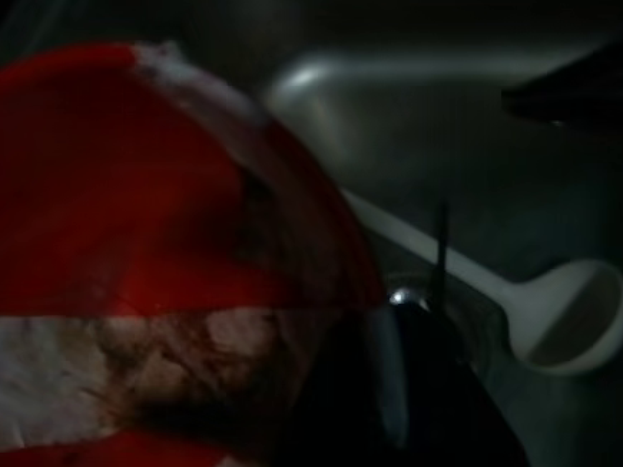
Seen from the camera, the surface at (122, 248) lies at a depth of 6.2 in.
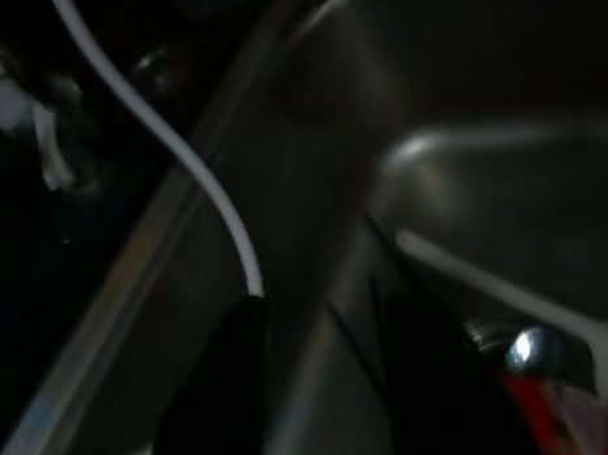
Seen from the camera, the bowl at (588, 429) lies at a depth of 11.4 in.
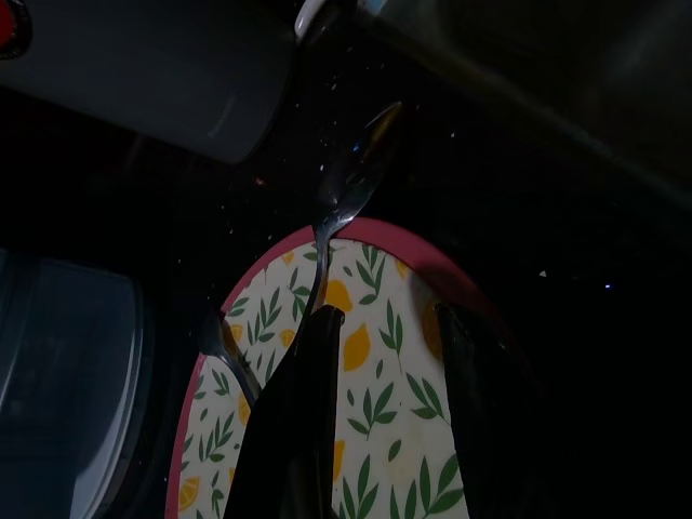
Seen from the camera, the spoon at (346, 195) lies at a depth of 7.2 in.
